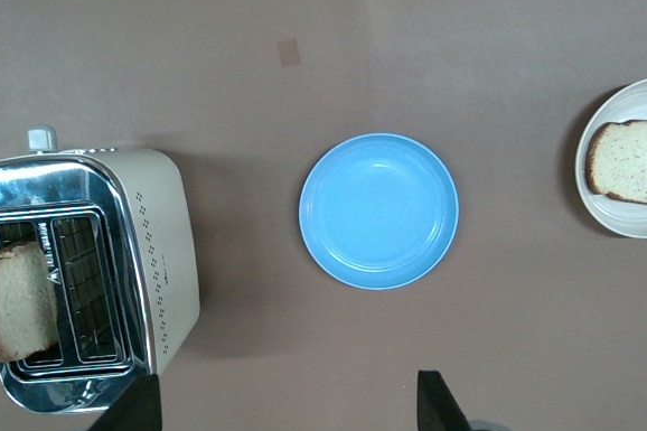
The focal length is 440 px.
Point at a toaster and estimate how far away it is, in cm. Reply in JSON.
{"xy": [105, 212], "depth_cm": 38.1}
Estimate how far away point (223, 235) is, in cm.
57.0
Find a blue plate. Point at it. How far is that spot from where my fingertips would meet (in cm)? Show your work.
Where the fingertips would meet: at (292, 380), depth ≈ 16.4 cm
Blue plate: at (378, 208), depth ≈ 55.8 cm
Forward = object depth − fingertip depth = 55.8 − 16.4 = 39.4 cm
Right of the fingertips ≈ 8.7 cm
Down from the fingertips ≈ -7.2 cm
Straight-line distance = √(forward² + right² + down²) = √(39.4² + 8.7² + (-7.2)²) = 41.0 cm
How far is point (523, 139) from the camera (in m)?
0.549
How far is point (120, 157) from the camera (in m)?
0.428
